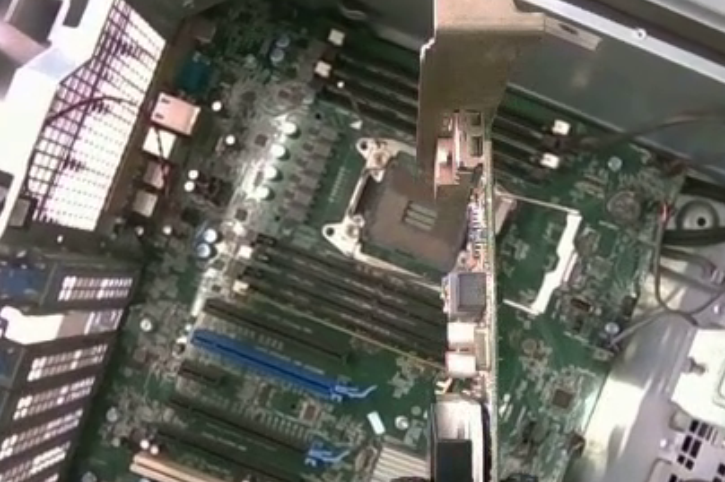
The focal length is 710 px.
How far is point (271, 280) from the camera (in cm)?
42.1
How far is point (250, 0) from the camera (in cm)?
42.3
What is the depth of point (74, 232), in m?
0.37
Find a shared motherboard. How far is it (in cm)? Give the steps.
Pixel: (280, 366)
Endpoints: (144, 234), (595, 397)
Apparent size = √((595 − 144)² + (397 − 234)²) = 480 px
Real size ≈ 28.9 cm
Depth = focal length × real size ÷ apparent size = 710 × 28.9 ÷ 480 = 42.7 cm
